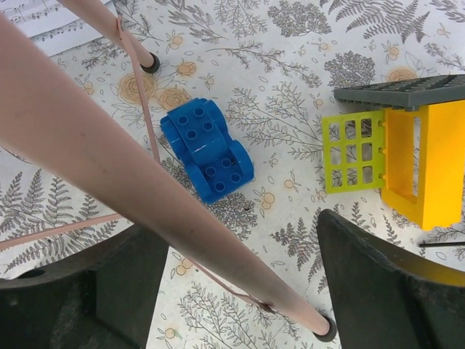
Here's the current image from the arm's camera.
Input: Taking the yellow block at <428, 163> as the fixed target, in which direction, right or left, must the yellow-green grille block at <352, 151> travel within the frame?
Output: Right
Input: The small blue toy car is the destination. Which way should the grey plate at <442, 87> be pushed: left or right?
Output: Left
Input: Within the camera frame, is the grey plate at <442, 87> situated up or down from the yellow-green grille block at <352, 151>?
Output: Up
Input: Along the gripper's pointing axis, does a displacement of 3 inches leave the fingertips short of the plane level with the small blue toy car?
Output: Yes
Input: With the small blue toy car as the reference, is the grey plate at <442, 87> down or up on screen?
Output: Up
